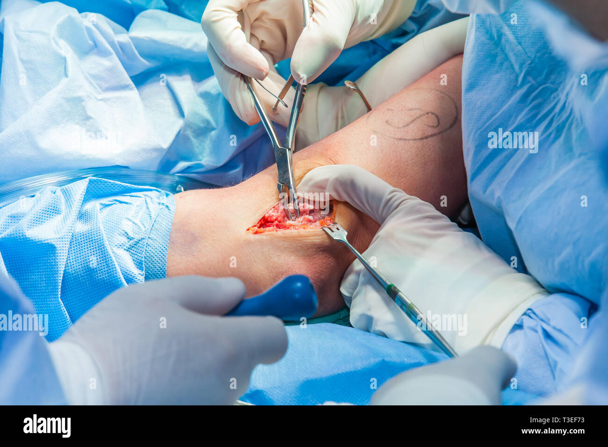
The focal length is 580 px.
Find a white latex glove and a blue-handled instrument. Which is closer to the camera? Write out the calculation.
White latex glove: at (423, 267), depth ≈ 51.5 cm
Blue-handled instrument: at (282, 300), depth ≈ 37.5 cm
Depths: 37.5 < 51.5
Closer: blue-handled instrument
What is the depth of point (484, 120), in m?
0.531
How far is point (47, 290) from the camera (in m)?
0.506
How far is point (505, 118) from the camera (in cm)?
51.7
